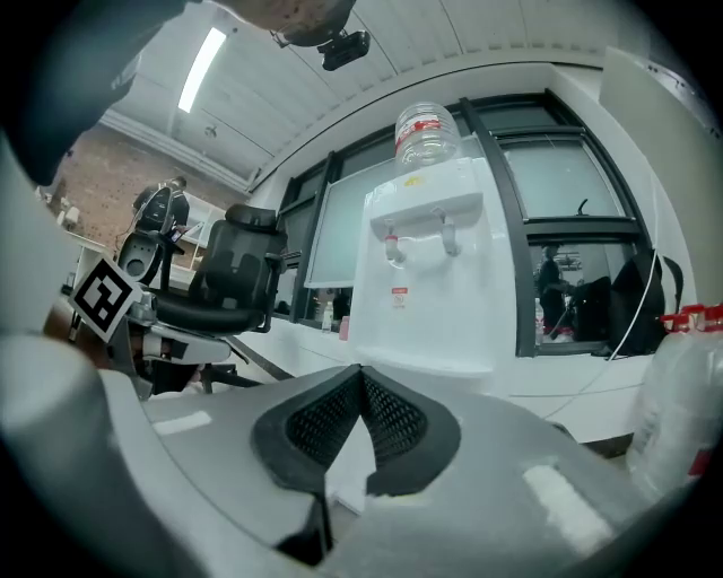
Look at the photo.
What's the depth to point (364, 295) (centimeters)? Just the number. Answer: 34.8
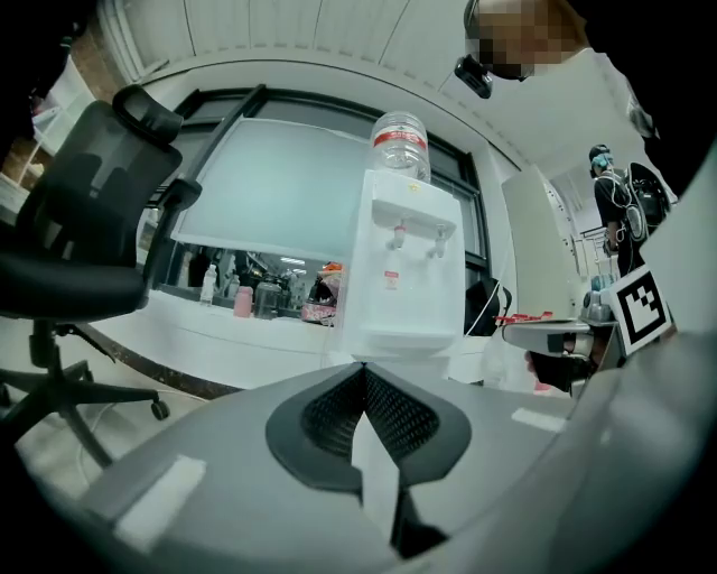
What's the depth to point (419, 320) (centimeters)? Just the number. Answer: 37.6
